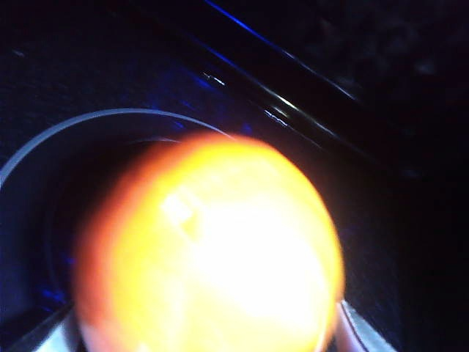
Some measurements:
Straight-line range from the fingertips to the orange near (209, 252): 22 mm.
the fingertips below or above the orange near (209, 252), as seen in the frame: Below.
